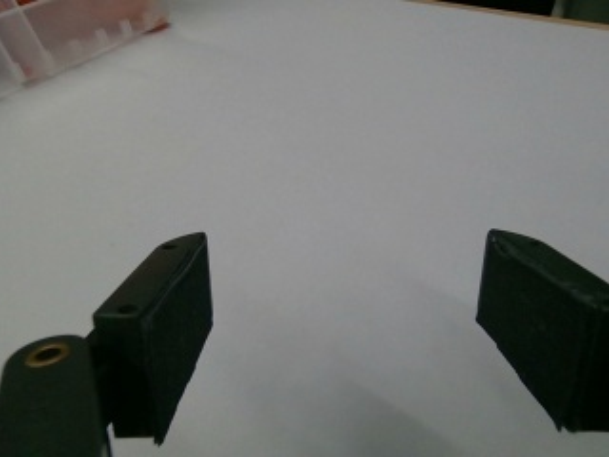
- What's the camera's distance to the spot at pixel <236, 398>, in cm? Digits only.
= 13.5
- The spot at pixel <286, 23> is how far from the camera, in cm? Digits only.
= 38.3
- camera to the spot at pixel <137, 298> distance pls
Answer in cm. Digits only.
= 6.9
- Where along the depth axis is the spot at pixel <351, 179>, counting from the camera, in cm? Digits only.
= 21.1
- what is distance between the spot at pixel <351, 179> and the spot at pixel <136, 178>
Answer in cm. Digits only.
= 11.7
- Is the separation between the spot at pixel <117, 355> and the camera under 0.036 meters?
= no
